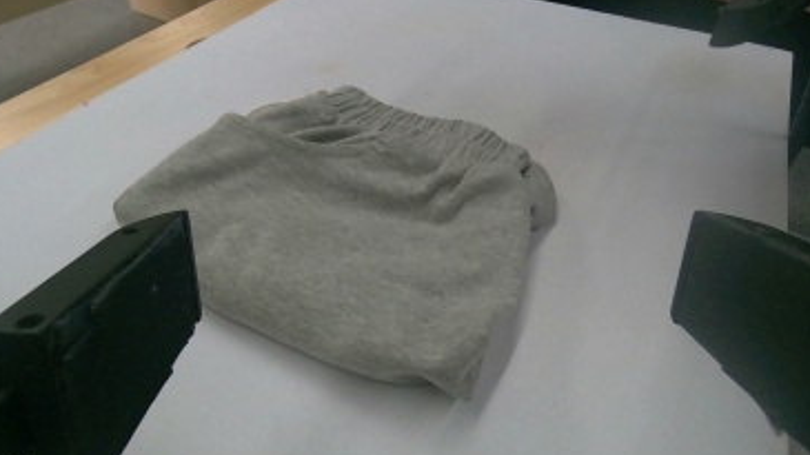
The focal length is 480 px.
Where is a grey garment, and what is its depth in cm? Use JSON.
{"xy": [365, 205], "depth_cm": 28.6}
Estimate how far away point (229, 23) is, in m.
0.546
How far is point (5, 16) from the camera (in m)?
1.299
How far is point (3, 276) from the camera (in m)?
0.273
